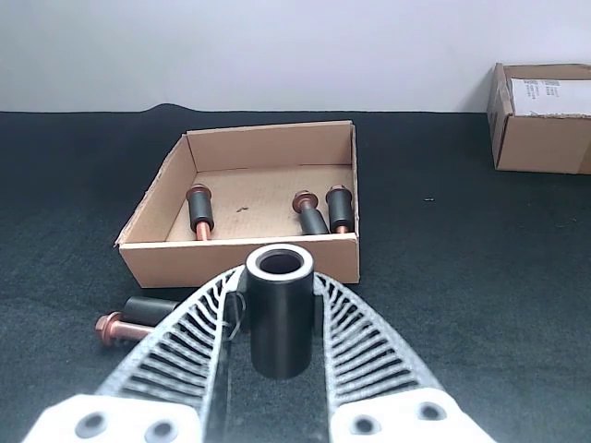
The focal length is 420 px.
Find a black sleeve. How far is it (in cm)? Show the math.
Pixel: (279, 323)
Edges: (275, 244), (275, 378)
Size in the image = 378 - 244 = 134 px
True size: about 4.1 cm
Depth = focal length * true size / size in the image = 420 * 4.1 / 134 = 12.9 cm
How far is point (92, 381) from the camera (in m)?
0.252
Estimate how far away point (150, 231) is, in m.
0.312
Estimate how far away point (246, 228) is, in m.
0.339
